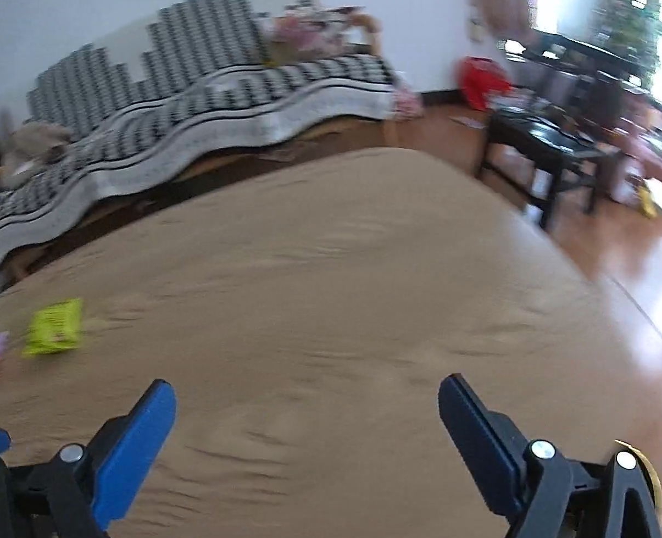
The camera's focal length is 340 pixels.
Along the viewing direction, how far away is the point at (x=301, y=37)? Roughly is fine. Use a full sentence. Answer: The point at (x=301, y=37) has a depth from the camera of 1.02 m.
Camera-wise, the point at (x=469, y=254) or the point at (x=252, y=195), which is closer? Use a full sentence. Answer: Out of the point at (x=469, y=254) and the point at (x=252, y=195), closest to the camera is the point at (x=469, y=254).
How far does the camera sit from the point at (x=145, y=150)? Roughly is fine. Use a full sentence. Answer: The point at (x=145, y=150) sits 0.89 m from the camera.
nearer the camera? the point at (x=124, y=393) or the point at (x=90, y=42)
Use a full sentence. Answer: The point at (x=124, y=393) and the point at (x=90, y=42) differ in depth, and the closer of them is the point at (x=124, y=393).
